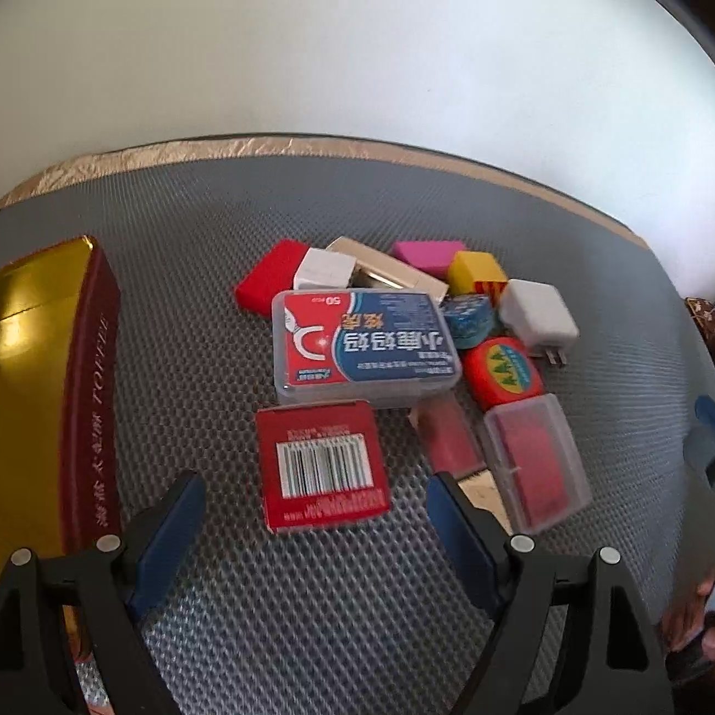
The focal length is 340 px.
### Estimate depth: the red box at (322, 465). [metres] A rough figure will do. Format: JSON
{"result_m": 0.13}

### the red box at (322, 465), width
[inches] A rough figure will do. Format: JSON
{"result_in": 2}

